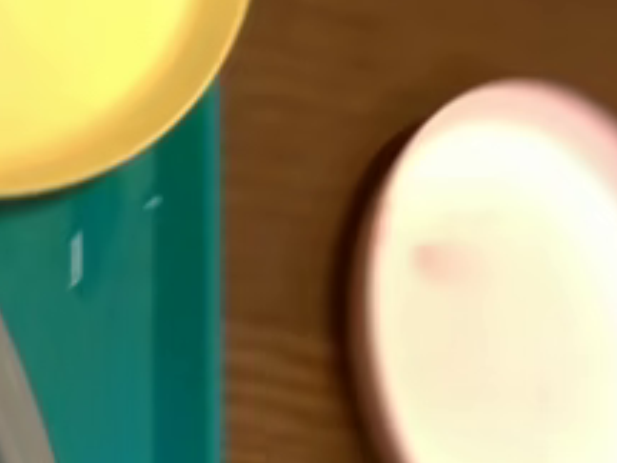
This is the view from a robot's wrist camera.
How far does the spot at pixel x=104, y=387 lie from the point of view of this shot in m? 0.255 m
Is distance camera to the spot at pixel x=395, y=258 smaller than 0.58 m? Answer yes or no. yes
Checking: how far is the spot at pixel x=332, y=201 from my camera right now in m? 0.331 m
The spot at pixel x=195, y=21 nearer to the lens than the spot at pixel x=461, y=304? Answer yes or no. yes
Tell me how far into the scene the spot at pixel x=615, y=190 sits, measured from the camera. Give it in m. 0.418 m
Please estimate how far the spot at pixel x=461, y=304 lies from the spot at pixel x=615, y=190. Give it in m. 0.103 m
